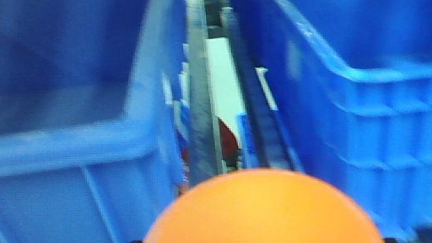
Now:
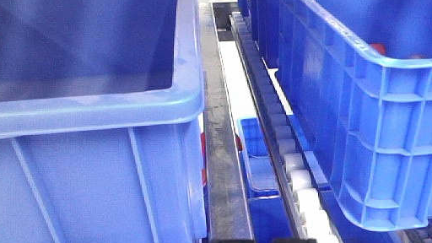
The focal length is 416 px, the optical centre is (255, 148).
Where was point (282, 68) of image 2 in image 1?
[268, 68]
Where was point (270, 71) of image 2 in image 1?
[258, 70]
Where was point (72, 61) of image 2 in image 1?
[56, 71]
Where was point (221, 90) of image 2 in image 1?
[206, 95]
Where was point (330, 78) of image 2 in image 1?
[308, 85]
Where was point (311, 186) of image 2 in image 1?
hidden
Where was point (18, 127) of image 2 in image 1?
out of view
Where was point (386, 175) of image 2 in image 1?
[365, 188]
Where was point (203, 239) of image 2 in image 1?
out of view
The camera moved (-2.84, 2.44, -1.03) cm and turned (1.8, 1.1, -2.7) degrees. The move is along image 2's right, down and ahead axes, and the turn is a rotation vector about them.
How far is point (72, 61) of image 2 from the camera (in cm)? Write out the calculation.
Match in image 1: (56, 71)
Lens distortion: small
Without the rotation = (56, 71) rotated by (-1.8, -1.1, 2.7) degrees = (51, 74)
Parallax in x = 51 − 72 = -21 px
Pixels from centre = 51 − 255 = -204 px
Depth = (focal length × move right − pixels from centre × move ahead) ÷ parallax = (416 × (-2.84) − (-204) × (-1.03)) ÷ (-21) = (-1181.44 − 210.12) ÷ (-21) = -1391.56 ÷ (-21) = 66.3 cm
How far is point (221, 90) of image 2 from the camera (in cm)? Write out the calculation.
Match in image 1: (206, 95)
Lens distortion: small
Without the rotation = (206, 95) rotated by (-1.8, -1.1, 2.7) degrees = (200, 106)
Parallax in x = 200 − 221 = -21 px
Pixels from centre = 200 − 255 = -55 px
Depth = (focal length × move right − pixels from centre × move ahead) ÷ parallax = (416 × (-2.84) − (-55) × (-1.03)) ÷ (-21) = (-1181.44 − 56.65) ÷ (-21) = -1238.09 ÷ (-21) = 59.0 cm
